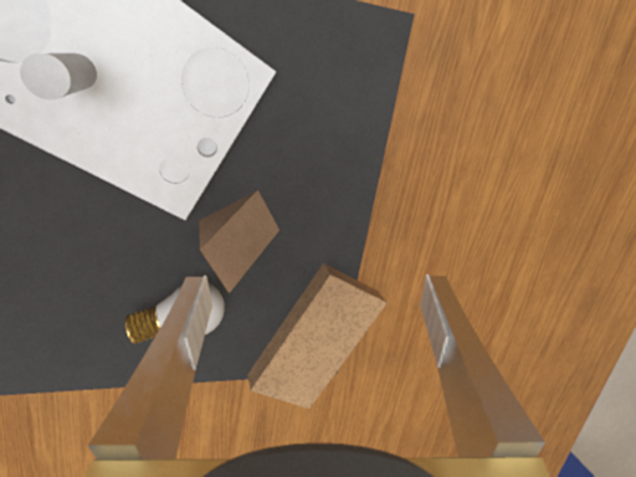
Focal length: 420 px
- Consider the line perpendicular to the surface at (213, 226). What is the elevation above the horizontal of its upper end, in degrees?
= 1
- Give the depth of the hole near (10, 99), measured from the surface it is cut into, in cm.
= 0.7
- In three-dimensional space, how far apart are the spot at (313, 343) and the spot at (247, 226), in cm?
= 13.8
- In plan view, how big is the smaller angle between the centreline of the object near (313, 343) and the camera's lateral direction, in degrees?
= 56
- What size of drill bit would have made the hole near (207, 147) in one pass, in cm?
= 1.5
